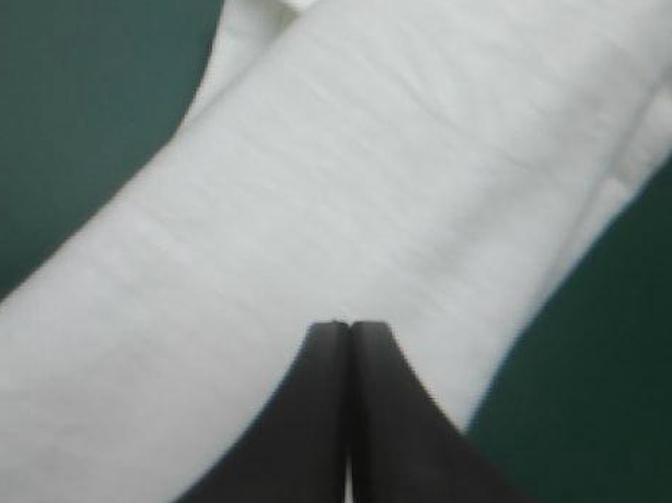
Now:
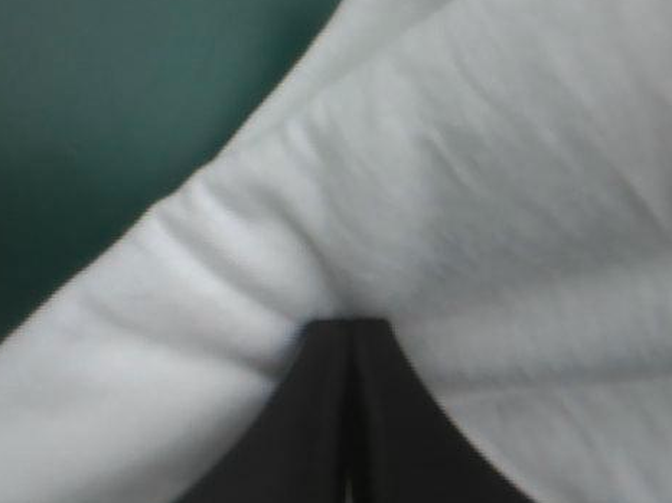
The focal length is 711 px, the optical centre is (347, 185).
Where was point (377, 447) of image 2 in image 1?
on the gripper
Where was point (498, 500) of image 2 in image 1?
on the gripper
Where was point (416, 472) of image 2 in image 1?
on the gripper
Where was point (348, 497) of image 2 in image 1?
on the gripper
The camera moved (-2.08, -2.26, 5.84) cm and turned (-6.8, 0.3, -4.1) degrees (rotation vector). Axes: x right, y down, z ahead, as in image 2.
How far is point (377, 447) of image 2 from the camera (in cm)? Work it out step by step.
In image 1: it moves with the camera, so can't triangulate
Estimated depth ≈ 8.0 cm
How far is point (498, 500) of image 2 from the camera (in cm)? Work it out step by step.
In image 1: it moves with the camera, so can't triangulate
Estimated depth ≈ 6.9 cm
